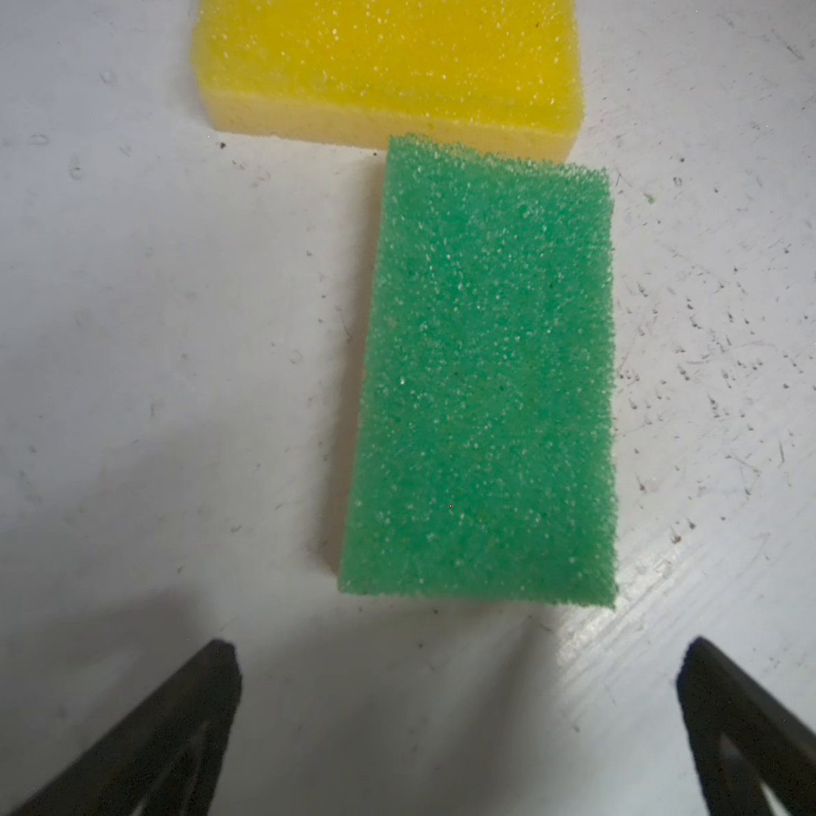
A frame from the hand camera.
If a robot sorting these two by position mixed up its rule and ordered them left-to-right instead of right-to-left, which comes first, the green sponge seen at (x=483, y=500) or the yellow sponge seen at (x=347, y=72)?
the yellow sponge
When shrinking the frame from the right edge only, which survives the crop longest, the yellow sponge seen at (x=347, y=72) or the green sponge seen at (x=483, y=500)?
the yellow sponge
